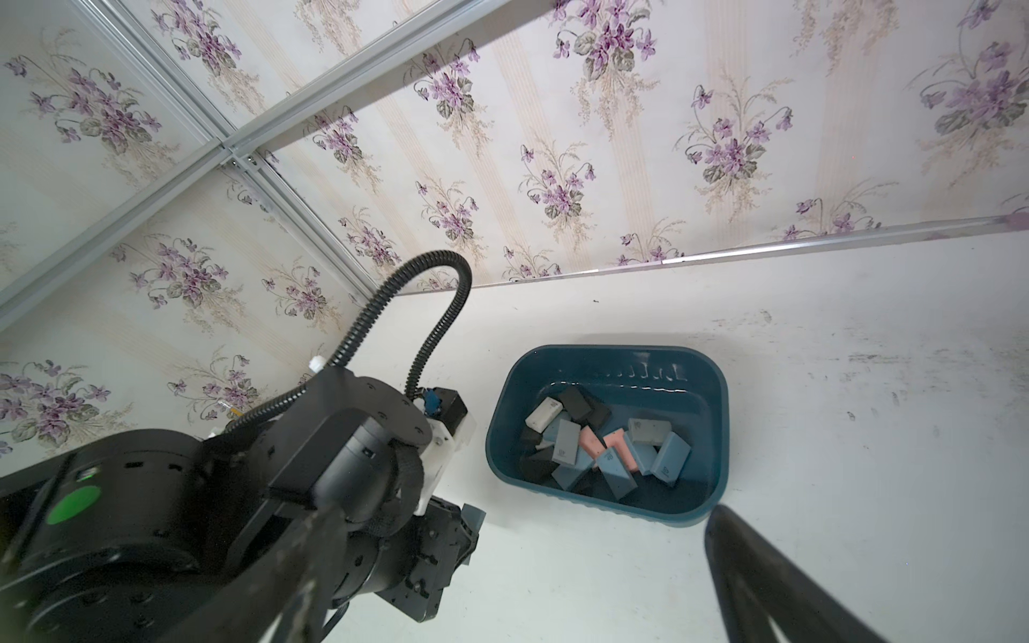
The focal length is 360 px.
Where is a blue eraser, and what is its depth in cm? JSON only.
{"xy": [673, 454], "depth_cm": 36.5}
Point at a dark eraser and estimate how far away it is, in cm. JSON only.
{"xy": [573, 403], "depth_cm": 44.7}
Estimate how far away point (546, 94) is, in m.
0.472
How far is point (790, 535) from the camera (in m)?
0.306
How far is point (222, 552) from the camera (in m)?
0.161
